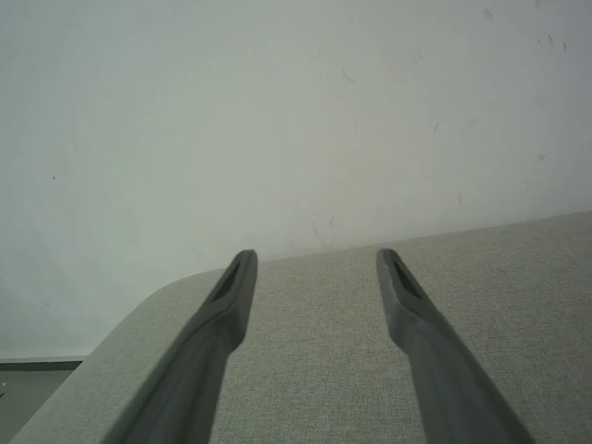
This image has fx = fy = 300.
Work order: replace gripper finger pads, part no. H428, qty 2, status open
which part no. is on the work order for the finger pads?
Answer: The part number is H428.
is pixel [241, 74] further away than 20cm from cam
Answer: yes
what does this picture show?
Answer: A wrist-camera view with two dark gripper fingers in front of a grey woven-looking surface, with a scuffed pale wall behind it.
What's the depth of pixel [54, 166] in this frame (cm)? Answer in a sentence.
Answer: Pixel [54, 166] lies at roughly 56.5cm from the camera.
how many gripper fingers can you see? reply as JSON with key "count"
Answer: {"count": 2}
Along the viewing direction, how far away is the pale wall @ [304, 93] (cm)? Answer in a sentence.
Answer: The range from the camera to the pale wall @ [304, 93] is 42.7cm.
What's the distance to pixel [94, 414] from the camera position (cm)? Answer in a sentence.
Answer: The photo places pixel [94, 414] at a depth of 32.9cm.
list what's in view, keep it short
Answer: Wall, grey fabric-like surface, two gripper fingers, bit of floor
